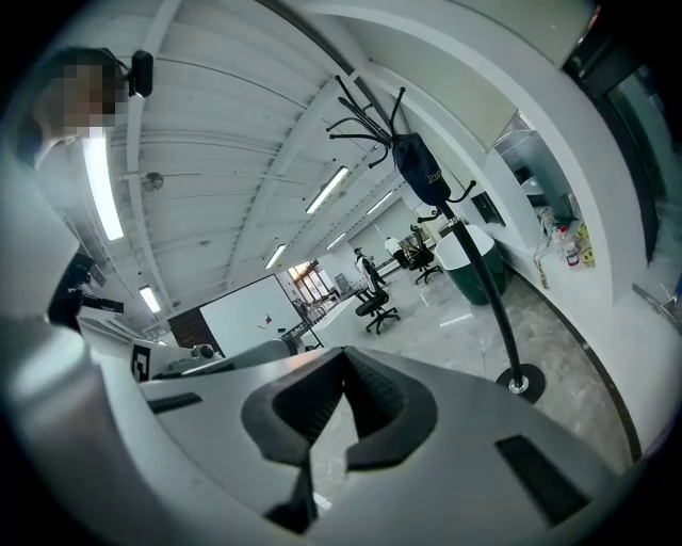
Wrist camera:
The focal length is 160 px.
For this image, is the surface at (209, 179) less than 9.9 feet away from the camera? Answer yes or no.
Yes
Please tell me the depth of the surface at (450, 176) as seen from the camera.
7.2 feet
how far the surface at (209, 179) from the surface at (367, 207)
11.7 feet
